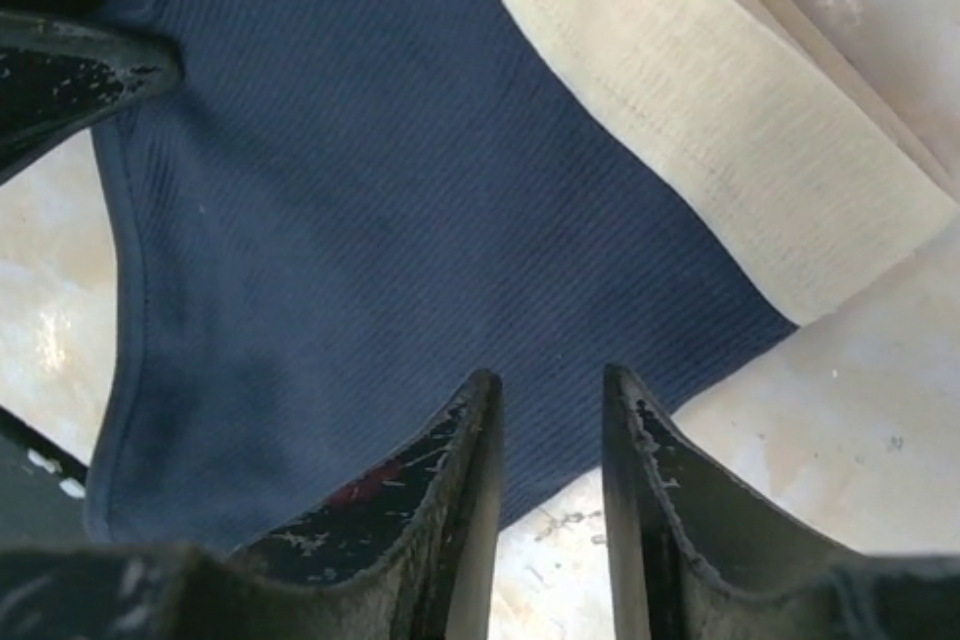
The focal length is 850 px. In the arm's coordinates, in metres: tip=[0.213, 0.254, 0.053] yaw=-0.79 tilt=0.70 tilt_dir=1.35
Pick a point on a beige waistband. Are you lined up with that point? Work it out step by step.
Beige waistband: at (657, 20)
Where the gripper would land if it went straight down: (626, 316)
Offset right in the image ≈ 0.011 m
Offset up in the image ≈ 0.061 m
Image right, in the arm's axes = (cos(yaw), sin(yaw)) = (cos(-0.79), sin(-0.79)) = (0.704, -0.710)
Image up, in the arm's axes = (-sin(yaw), cos(yaw)) = (0.710, 0.704)
Move = offset right × image right + offset up × image up = 0.011 × (0.704, -0.710) + 0.061 × (0.710, 0.704) = (0.051, 0.035) m
Target = tip + move = (0.213, 0.254) + (0.051, 0.035) = (0.264, 0.289) m
Length of the move = √(0.051² + 0.035²) = 0.062 m
Lined up (within 0.02 m)? 0.062 ≥ 0.02, so no
